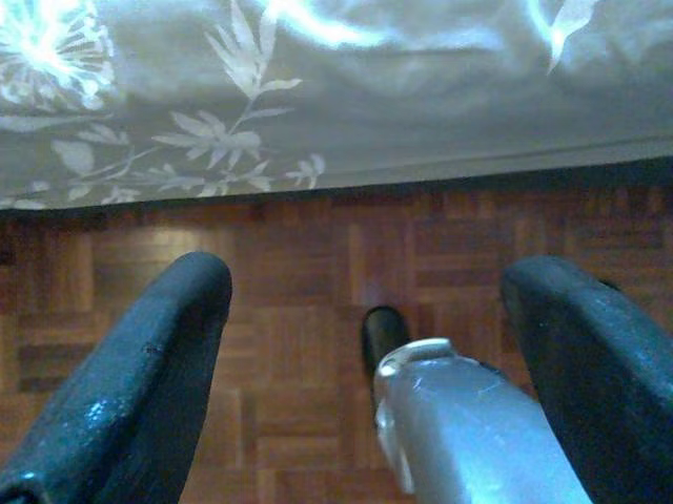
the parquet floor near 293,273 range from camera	656 mm
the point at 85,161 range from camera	354 mm
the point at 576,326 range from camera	73 mm
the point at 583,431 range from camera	73 mm
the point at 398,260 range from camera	653 mm
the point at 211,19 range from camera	240 mm
